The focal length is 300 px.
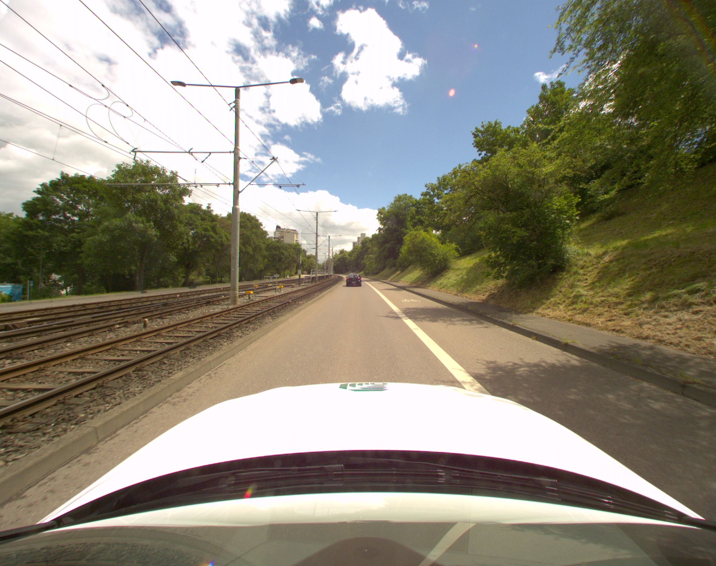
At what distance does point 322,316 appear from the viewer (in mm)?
10515

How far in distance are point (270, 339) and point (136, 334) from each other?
3.52 meters

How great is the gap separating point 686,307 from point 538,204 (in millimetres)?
6674

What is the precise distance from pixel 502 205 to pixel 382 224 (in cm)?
4546

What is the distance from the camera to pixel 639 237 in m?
11.2

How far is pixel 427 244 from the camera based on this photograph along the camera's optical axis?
26.6 m

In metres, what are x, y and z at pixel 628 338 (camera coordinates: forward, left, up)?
(5.90, -5.37, -1.07)

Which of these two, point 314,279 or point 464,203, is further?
point 314,279

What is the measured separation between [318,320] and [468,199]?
7.94 meters

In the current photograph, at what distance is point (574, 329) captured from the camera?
268 inches

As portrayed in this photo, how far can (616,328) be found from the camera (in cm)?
646

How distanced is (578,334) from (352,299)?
12059mm

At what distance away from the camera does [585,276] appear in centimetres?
950

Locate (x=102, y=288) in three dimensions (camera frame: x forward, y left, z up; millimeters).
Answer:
(39599, 33969, -640)

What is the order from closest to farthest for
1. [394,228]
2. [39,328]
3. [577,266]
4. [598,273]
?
1. [39,328]
2. [598,273]
3. [577,266]
4. [394,228]

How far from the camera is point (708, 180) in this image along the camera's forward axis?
44.5ft

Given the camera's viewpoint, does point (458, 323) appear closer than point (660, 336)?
No

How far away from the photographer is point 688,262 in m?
6.95

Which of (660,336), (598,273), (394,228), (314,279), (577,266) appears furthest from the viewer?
(394,228)

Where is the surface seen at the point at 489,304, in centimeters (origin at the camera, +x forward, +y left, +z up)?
(1178, -523, -86)

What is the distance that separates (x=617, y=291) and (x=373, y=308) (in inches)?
315

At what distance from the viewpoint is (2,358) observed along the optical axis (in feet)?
17.5

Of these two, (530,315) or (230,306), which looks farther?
(230,306)
